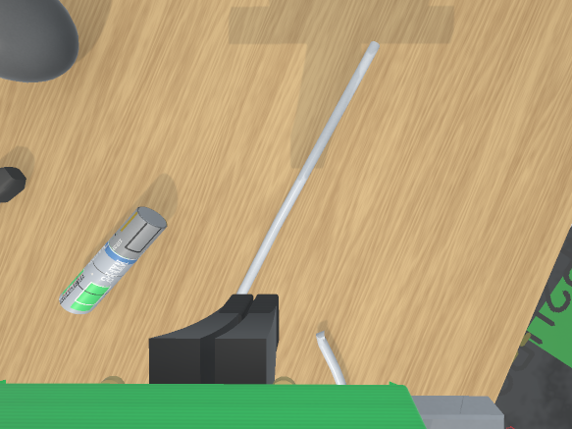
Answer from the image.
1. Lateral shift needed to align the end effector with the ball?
left 10.7 cm
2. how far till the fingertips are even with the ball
1.9 cm
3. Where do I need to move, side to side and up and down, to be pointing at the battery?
left 8.4 cm, then up 1.2 cm
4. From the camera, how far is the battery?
14.8 cm
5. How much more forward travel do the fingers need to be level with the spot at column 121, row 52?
5.6 cm
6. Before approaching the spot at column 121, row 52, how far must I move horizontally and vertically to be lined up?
left 9.1 cm, then up 13.1 cm
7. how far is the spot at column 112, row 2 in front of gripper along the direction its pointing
5.6 cm
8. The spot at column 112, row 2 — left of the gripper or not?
yes
